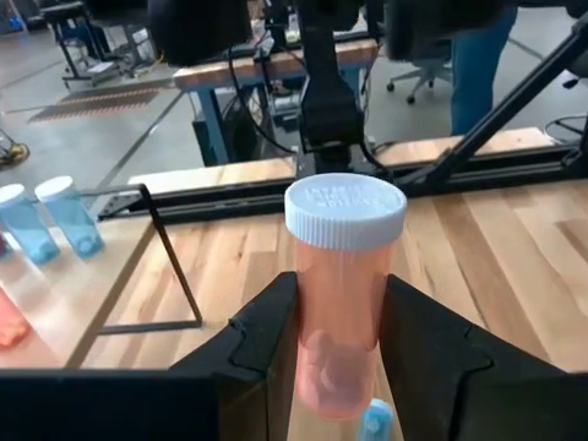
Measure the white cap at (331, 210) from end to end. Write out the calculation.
Real span ≈ 2.8 cm
Endpoints: (285, 207), (403, 216)
Apparent span = √((403 − 285)² + (216 − 207)²) = 118 px
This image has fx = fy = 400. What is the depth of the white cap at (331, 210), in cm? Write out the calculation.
Distance from the camera = focal length × real span ÷ apparent span = 400 × 2.8 ÷ 118 = 9.5 cm
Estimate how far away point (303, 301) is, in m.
0.10
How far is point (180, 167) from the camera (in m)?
2.69
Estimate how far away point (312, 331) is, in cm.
10.3
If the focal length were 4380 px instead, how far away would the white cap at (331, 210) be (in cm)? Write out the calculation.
Distance from the camera = focal length × real span ÷ apparent span = 4380 × 2.8 ÷ 118 = 103.9 cm
